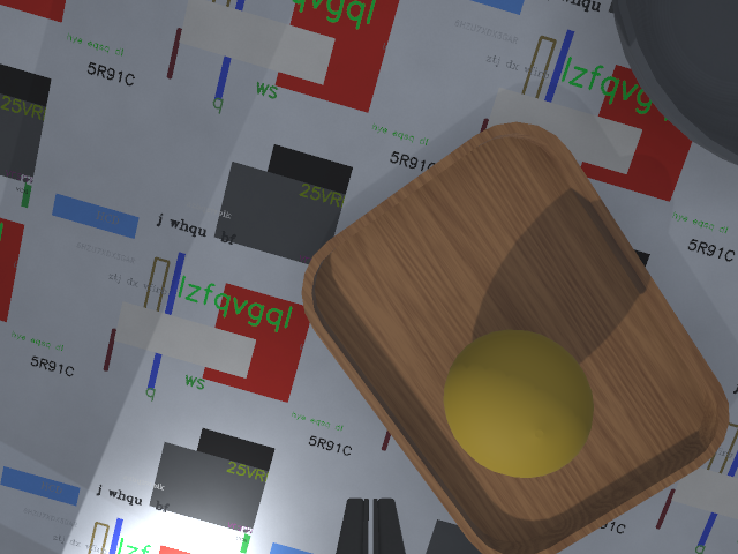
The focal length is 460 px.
the spot at (699,100)-the ball located at (518,403) closer to camera ... the ball located at (518,403)
the spot at (191,17) depth from viewpoint ... 23.4 cm
camera depth of the tray located at (516,269) ... 24.4 cm
depth at the spot at (532,336) ... 20.9 cm
camera-to-spot at (446,1) distance ... 23.0 cm
the ball located at (518,403) → the tray located at (516,269) length ... 8.1 cm
est. distance the spot at (597,260) to the spot at (446,1) ... 15.2 cm
depth reading for the spot at (597,260) ... 24.2 cm
